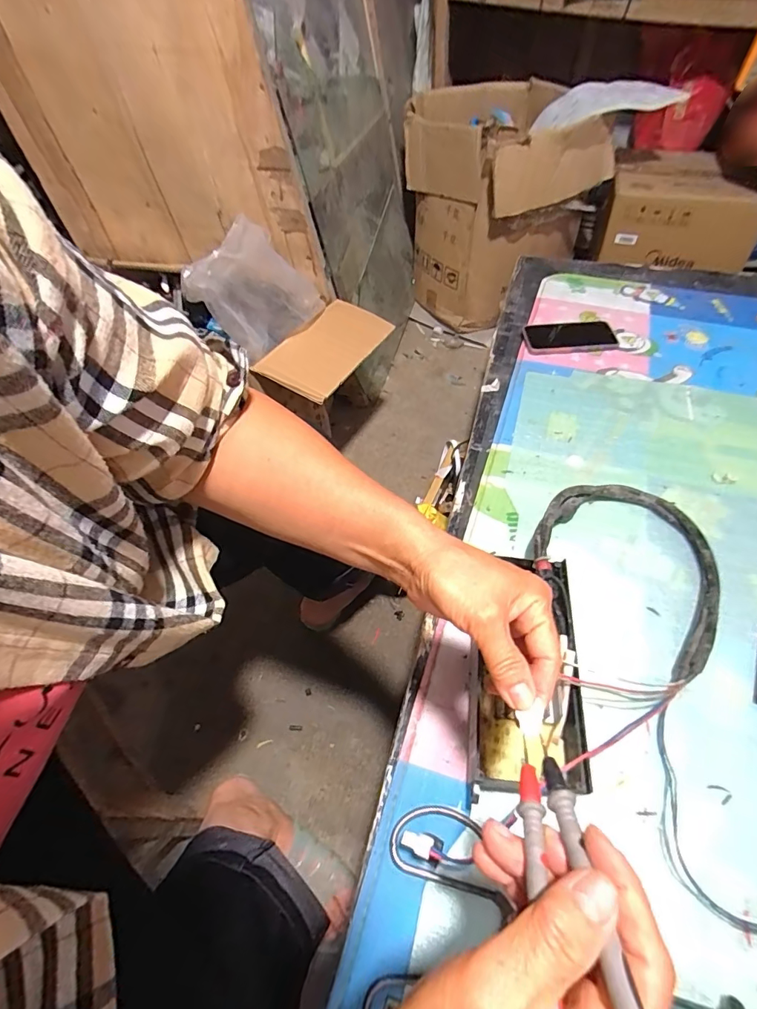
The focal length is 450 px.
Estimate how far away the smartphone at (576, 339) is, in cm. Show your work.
Edge pixels: (523, 340), (615, 336)
Physical size across the view ≈ 15.8 cm
Size in pixels = √((615 - 523)² + (340 - 336)²) = 92 px
Distance = focal length · physical size / size in pixels = 450 · 15.8 / 92 = 77.3 cm
